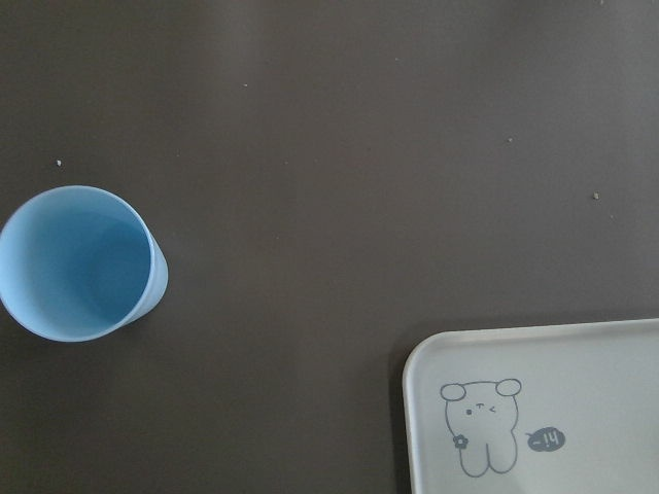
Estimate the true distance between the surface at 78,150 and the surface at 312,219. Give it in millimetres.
Around 167 mm
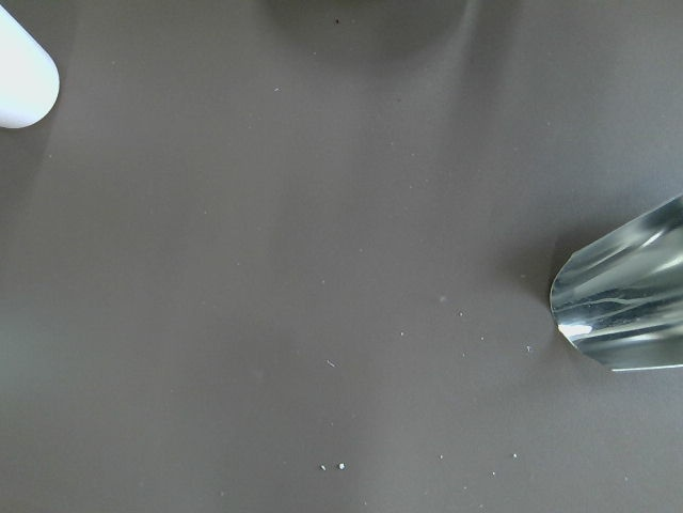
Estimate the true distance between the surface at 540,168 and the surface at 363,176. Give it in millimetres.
Around 108 mm
